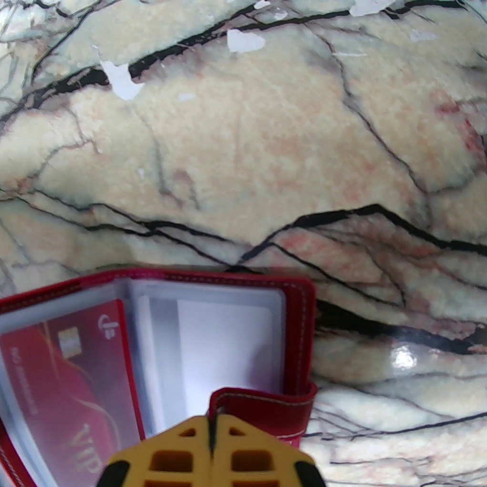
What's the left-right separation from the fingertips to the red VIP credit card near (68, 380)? 5.7 cm left.
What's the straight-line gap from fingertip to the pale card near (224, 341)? 2.8 cm.
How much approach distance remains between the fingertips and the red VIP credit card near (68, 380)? 1.0 cm.
